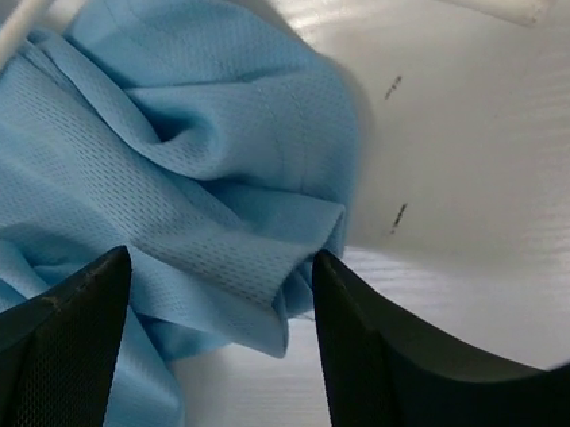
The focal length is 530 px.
If the white drawstring seen at (523, 7) is the target, which direction of camera turn would worsen the aim, right or left? left
Which way, left or right, would I slide the gripper in a photo edit to move it away from the white drawstring seen at (523, 7)? left
